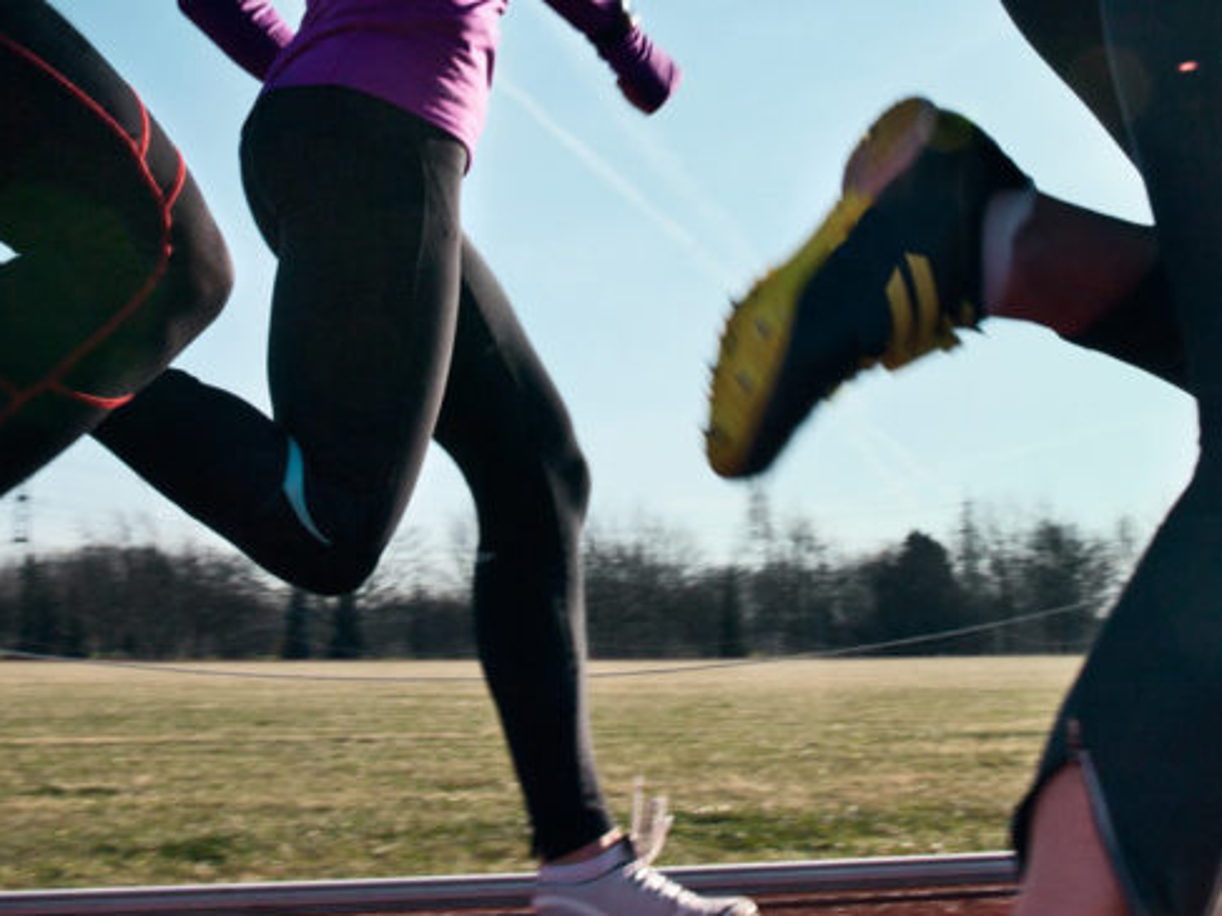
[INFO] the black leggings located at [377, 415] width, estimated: 0.4 meters.
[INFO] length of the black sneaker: 0.3 meters.
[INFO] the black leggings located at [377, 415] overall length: 0.9 meters.
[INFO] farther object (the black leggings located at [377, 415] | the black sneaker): The black leggings.
